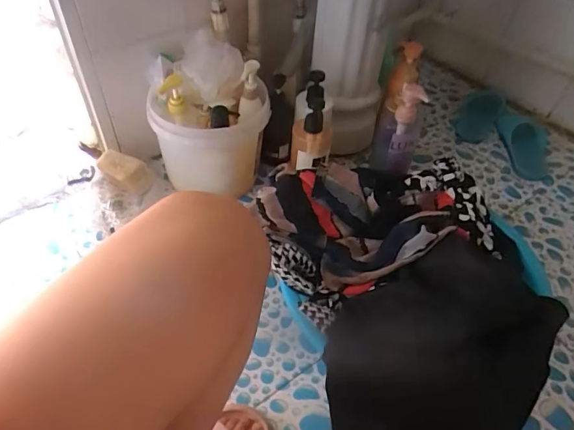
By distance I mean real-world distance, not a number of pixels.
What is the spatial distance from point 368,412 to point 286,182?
0.35 meters

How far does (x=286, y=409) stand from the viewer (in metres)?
0.64

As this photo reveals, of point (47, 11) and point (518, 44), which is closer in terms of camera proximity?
point (518, 44)

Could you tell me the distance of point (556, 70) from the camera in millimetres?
1123

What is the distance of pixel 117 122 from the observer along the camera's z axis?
928mm

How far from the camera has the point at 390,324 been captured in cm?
57.2

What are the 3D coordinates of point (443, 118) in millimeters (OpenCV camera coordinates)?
(441, -272, 1223)

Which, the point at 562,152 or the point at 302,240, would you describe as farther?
the point at 562,152

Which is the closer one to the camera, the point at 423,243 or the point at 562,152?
the point at 423,243

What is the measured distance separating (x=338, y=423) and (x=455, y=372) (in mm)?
163

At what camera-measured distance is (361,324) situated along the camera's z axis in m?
0.59

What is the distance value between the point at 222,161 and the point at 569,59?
922 millimetres

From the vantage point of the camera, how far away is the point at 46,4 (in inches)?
61.87

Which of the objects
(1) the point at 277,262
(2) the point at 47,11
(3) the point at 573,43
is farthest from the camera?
(2) the point at 47,11

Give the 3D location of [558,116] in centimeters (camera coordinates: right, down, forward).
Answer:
(71.8, -26.3, 117.1)

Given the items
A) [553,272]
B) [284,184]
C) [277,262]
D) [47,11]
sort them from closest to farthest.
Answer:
[277,262] → [284,184] → [553,272] → [47,11]

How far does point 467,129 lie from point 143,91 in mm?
830

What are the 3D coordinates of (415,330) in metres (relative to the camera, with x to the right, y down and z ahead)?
(0.164, 0.149, 0.556)

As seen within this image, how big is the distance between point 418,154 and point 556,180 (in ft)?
1.05

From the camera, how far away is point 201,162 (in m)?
0.81

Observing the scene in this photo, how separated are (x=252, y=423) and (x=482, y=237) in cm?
46.9

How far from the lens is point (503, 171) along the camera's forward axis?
106.1cm

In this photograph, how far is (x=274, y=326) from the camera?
29.20 inches
